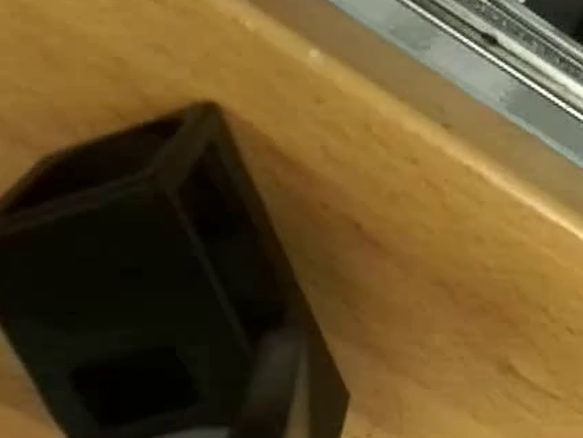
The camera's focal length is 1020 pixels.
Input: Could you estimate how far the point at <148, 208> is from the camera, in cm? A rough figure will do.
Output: About 19 cm.
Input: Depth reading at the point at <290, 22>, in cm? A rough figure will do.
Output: About 22 cm.
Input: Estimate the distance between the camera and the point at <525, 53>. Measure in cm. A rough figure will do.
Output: About 30 cm.
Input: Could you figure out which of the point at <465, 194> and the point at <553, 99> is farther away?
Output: The point at <553, 99>.
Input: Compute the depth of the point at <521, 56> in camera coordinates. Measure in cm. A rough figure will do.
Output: About 30 cm.
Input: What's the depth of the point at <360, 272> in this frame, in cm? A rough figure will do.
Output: About 23 cm.
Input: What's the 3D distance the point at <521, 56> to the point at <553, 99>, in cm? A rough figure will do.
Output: About 2 cm.
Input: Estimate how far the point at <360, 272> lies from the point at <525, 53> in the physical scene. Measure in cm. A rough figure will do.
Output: About 11 cm.
